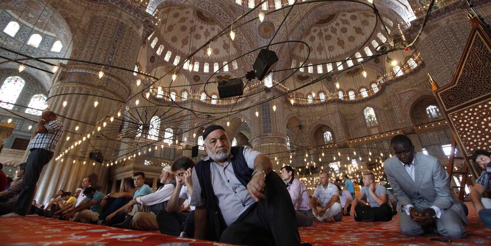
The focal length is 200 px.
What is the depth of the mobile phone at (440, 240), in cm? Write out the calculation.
Edge pixels: (429, 238), (452, 240)
True size parallel to the image plane ≈ 17.3 cm
Size in the image = √((452 - 429)² + (240 - 238)²) = 23 px
Distance from the camera = focal length × true size / size in the image = 200 × 17.3 / 23 = 150.4 cm
